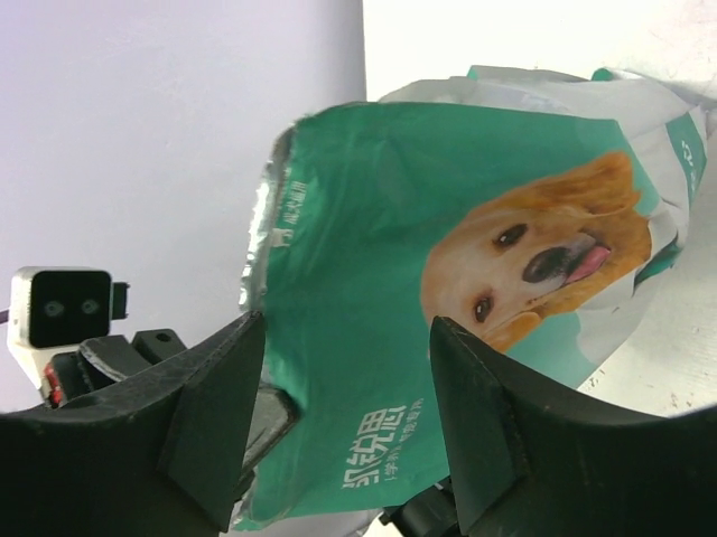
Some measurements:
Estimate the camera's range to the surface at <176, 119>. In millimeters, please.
approx. 580 mm
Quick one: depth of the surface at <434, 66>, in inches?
approx. 21.4 in
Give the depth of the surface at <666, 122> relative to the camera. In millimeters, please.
approx. 262 mm
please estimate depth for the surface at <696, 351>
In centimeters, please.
approx. 35.2 cm
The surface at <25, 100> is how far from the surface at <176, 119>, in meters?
approx. 0.162 m
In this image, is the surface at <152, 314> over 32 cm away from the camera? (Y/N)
Y
